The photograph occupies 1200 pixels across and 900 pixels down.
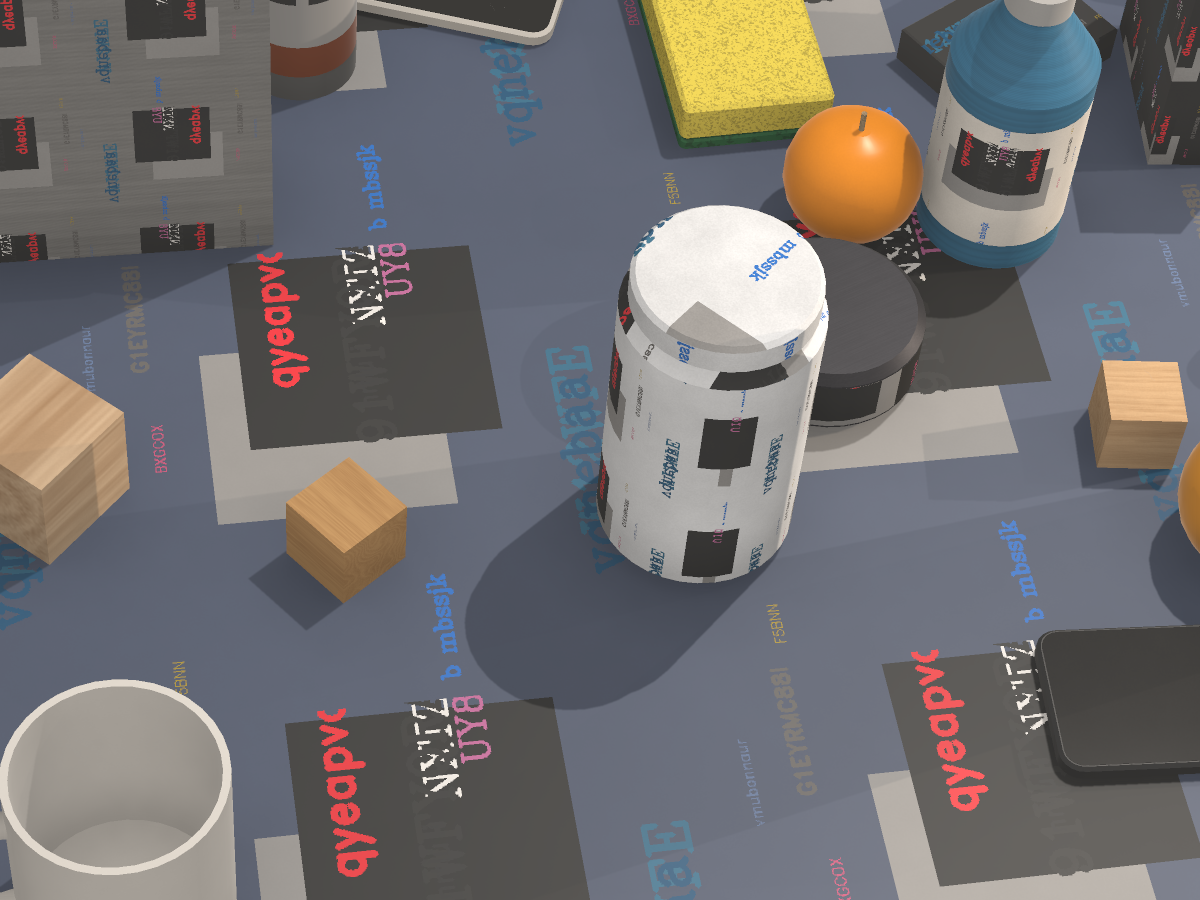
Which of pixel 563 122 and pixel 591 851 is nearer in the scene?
pixel 591 851

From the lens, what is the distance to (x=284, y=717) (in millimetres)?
1276

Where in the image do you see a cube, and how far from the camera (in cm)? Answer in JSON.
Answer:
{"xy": [56, 458], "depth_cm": 128.5}

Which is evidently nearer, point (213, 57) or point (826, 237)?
point (213, 57)

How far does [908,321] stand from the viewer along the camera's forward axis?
4.529ft

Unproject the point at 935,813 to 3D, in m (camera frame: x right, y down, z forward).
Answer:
(0.132, 0.143, 1.269)

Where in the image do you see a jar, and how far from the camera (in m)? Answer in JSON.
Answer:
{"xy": [710, 392], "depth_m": 1.226}

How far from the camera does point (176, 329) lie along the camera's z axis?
1395mm

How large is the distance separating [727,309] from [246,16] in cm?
24.7

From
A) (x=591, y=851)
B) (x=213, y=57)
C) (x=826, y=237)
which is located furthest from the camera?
(x=826, y=237)

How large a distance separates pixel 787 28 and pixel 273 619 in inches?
15.53

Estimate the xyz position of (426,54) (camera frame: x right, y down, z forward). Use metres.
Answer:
(-0.081, -0.185, 1.509)

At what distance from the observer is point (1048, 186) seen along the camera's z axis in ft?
4.64

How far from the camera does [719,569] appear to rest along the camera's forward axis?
4.322 feet

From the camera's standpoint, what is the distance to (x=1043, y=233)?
1442mm

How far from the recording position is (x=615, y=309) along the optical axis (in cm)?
142.0

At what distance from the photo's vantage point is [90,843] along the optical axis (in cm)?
123.0

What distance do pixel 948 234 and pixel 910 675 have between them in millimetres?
234

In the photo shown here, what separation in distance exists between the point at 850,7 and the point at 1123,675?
399mm
